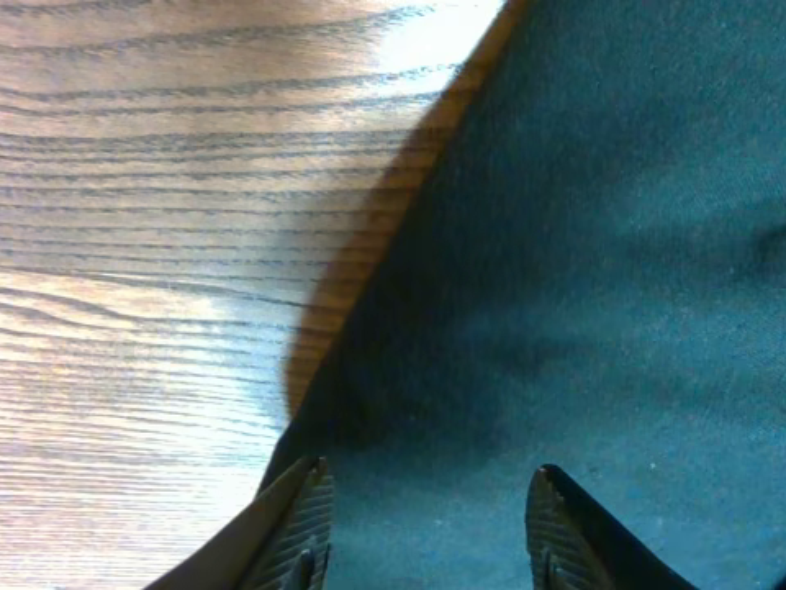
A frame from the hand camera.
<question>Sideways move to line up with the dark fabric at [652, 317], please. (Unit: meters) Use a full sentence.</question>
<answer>Taken left-right from the claw, the dark fabric is located 0.065 metres right.</answer>
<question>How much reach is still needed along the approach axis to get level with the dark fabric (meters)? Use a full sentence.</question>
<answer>Along the tool axis, the dark fabric sits beyond the tool tip by 0.066 metres.</answer>
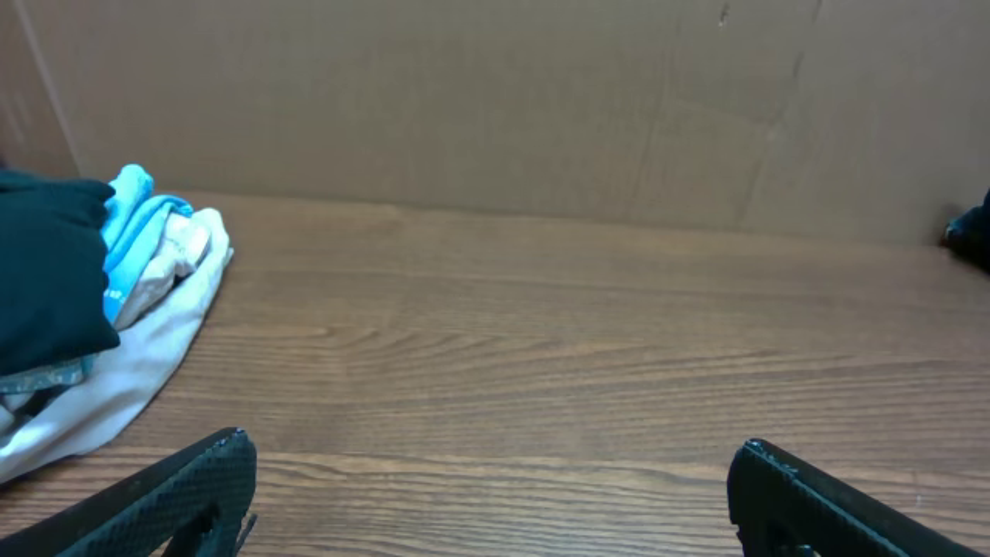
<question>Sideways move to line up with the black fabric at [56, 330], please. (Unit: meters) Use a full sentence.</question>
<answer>Taken left-right from the claw, the black fabric at [56, 330] is located 0.201 metres left.</answer>
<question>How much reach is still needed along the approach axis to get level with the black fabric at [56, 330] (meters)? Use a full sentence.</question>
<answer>Along the tool axis, the black fabric at [56, 330] sits beyond the tool tip by 0.123 metres.</answer>
